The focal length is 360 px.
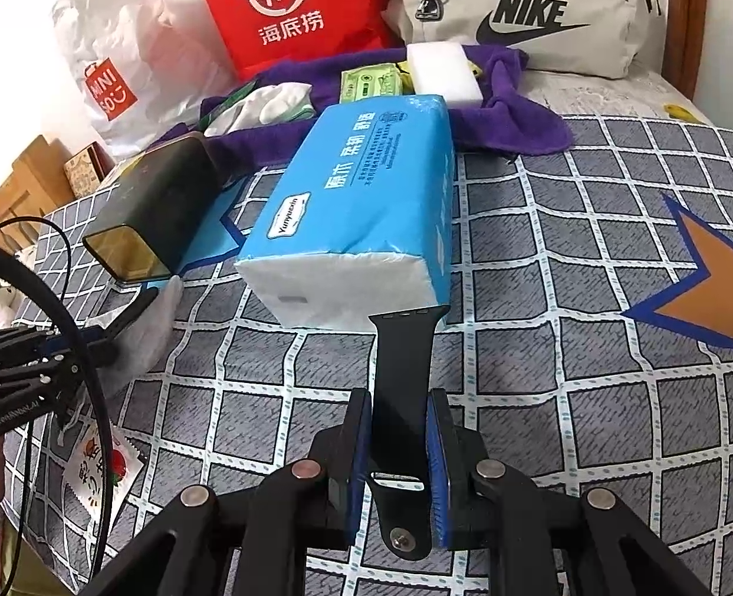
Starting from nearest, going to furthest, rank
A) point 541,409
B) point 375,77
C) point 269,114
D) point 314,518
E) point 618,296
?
1. point 314,518
2. point 541,409
3. point 618,296
4. point 375,77
5. point 269,114

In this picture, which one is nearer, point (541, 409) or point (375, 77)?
point (541, 409)

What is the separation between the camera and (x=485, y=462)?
0.077 meters

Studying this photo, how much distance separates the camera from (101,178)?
0.721 meters

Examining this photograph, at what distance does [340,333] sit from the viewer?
0.596 ft

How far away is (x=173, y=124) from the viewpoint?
0.446 meters

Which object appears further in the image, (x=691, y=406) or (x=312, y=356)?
(x=312, y=356)

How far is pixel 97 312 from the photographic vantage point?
25.0cm

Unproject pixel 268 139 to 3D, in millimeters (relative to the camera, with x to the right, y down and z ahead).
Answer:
(-87, -135, 284)

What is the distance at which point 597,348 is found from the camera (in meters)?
0.138

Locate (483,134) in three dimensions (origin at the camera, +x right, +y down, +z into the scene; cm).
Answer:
(8.1, -11.7, 23.0)

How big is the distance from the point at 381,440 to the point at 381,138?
147mm

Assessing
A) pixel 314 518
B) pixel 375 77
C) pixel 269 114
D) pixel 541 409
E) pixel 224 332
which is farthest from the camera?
pixel 269 114

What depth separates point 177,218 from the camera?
0.255m

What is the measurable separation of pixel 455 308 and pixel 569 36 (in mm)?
388

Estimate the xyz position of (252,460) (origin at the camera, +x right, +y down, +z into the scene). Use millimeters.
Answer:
(-56, 77, 155)

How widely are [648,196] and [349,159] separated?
0.204 m

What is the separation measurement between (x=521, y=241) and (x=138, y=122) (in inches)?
21.57

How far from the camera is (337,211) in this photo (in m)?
0.151

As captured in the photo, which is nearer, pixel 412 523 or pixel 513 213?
pixel 412 523

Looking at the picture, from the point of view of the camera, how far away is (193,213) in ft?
0.898

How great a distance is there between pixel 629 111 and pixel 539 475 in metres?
0.361

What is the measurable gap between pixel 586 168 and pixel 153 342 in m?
0.323
